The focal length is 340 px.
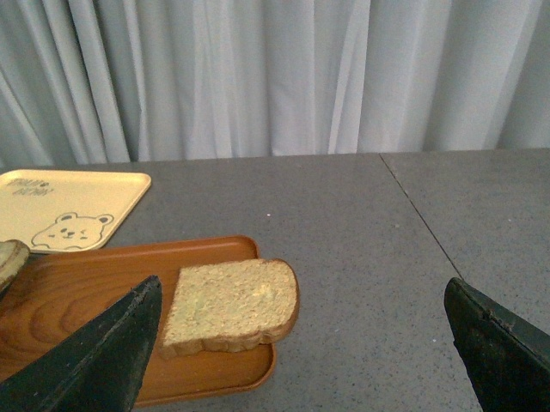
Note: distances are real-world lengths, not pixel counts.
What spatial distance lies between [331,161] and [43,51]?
0.556 m

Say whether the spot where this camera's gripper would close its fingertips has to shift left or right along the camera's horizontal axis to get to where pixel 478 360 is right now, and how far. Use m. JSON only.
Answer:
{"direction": "right", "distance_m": 0.043}

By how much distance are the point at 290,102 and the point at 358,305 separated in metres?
0.410

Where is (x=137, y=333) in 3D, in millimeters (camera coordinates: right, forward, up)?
(-34, 83, -30)

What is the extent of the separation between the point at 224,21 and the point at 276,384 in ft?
1.830

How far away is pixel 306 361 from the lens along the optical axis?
1.115 ft

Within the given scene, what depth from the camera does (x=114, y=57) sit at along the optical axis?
613 mm

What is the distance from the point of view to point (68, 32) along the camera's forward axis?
1.877 feet

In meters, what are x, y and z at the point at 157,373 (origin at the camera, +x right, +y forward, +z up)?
(-0.114, 0.329, -0.159)

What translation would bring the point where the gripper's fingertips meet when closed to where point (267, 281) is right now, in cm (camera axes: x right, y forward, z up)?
(-1.6, 28.7, -5.8)

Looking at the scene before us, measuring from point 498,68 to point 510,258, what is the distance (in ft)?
1.279

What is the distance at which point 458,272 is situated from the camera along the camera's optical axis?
0.441m

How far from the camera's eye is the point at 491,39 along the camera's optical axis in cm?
60.8

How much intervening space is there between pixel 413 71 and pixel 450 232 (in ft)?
1.048

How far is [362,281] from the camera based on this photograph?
0.429 metres

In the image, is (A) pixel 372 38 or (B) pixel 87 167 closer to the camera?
(A) pixel 372 38

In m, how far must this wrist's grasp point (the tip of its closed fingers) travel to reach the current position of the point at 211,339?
0.269

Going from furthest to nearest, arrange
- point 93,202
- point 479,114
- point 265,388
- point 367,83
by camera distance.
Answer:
1. point 479,114
2. point 367,83
3. point 93,202
4. point 265,388

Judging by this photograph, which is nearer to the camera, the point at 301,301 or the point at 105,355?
the point at 105,355

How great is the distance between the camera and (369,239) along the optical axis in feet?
1.627

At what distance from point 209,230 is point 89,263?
0.167 meters

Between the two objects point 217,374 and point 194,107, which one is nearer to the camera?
point 217,374

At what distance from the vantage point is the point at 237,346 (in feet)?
1.103

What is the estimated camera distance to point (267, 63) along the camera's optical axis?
0.627 metres

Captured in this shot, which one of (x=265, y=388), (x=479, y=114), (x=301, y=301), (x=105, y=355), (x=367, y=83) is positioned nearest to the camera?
(x=105, y=355)

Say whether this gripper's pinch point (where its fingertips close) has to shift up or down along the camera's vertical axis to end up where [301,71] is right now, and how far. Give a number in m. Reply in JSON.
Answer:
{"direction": "up", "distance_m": 0.270}

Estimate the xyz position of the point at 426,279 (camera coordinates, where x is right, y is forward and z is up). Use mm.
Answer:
(191, 429, -87)
